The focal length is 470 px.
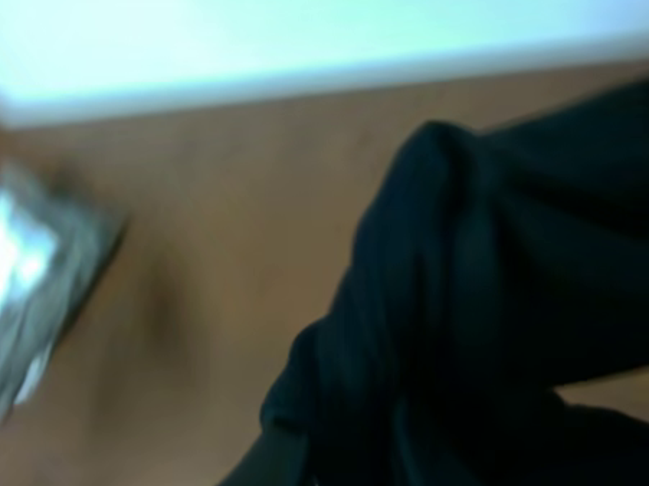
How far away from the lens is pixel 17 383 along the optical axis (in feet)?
2.023

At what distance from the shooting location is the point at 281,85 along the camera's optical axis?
66.8 centimetres

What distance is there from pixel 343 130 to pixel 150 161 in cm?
32.1

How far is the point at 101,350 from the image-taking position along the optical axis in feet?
1.989

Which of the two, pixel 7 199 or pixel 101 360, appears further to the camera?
pixel 7 199

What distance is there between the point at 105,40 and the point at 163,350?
0.466 meters

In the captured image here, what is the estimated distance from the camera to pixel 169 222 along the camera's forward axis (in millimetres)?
651

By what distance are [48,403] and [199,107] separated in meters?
0.457

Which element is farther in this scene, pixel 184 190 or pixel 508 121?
pixel 184 190

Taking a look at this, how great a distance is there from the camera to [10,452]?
1.970 ft

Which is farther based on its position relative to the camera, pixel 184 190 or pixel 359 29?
pixel 184 190

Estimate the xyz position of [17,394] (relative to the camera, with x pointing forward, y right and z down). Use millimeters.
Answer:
(629, -399, 199)

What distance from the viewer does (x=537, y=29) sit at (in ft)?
1.570

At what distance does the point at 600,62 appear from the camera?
18.46 inches

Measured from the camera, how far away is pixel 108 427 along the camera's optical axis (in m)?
0.551

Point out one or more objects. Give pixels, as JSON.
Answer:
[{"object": "black garment", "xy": [573, 263]}]

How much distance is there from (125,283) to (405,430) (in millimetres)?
630

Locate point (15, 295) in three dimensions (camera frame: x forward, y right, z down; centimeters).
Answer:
(61.5, -39.3, 6.7)
